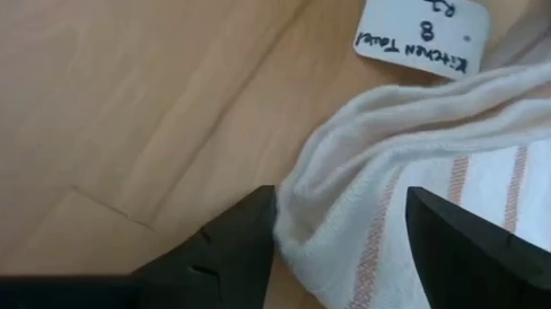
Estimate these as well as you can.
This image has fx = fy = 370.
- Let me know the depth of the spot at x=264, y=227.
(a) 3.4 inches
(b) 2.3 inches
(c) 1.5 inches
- a
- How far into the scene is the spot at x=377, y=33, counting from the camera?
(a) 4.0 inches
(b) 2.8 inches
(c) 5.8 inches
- c
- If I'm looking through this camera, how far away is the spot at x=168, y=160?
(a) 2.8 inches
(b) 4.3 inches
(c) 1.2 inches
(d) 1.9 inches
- b
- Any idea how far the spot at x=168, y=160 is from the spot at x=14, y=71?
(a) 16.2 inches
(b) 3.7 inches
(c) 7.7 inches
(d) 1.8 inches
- d
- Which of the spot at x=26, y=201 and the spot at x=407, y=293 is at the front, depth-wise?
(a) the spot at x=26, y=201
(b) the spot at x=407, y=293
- a
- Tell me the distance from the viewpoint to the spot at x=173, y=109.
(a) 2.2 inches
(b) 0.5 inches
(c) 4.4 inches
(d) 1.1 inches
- c
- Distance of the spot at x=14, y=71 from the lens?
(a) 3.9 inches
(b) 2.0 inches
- a
